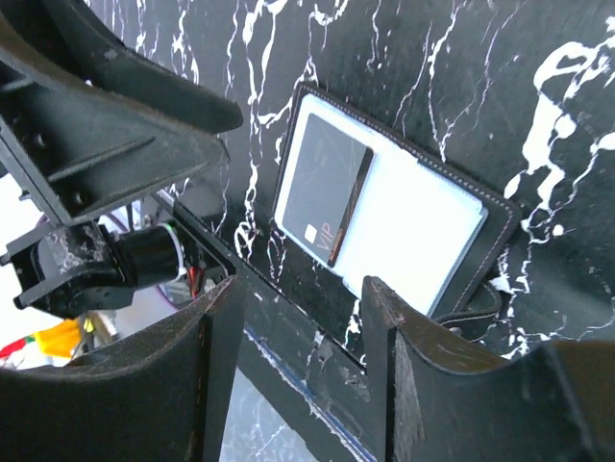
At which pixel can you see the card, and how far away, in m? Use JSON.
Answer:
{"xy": [323, 192], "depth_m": 0.261}

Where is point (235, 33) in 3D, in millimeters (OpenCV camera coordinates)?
(-54, -148, 315)

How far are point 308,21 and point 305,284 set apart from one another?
0.587ft

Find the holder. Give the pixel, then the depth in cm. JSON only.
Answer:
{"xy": [414, 226], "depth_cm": 21.7}

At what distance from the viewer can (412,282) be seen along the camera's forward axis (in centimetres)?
22.5

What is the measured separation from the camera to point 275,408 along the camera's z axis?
389mm

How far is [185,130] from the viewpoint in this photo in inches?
7.68

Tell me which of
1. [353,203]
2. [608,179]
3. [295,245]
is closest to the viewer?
[608,179]

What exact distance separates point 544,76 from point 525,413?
0.169 m

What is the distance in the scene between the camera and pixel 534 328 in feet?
0.625

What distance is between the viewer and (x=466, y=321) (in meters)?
0.215

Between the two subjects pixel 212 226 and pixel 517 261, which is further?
pixel 212 226

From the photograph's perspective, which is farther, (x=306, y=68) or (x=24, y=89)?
(x=306, y=68)

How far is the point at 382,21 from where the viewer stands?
218 millimetres

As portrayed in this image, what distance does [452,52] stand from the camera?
0.636 feet

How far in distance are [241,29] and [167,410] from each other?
0.976 ft

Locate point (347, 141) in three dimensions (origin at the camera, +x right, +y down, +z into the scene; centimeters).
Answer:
(2.3, -5.1, 23.7)

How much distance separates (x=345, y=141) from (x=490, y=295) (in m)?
0.113

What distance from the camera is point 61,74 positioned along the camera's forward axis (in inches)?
6.95
